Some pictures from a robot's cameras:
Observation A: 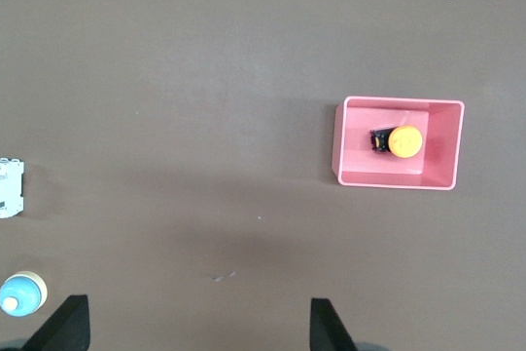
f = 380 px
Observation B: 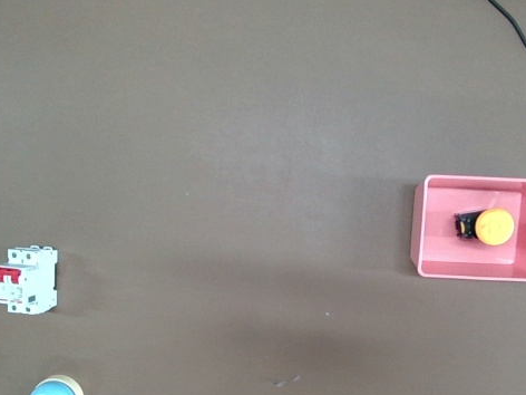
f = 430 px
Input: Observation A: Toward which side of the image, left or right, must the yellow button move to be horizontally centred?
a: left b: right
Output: a
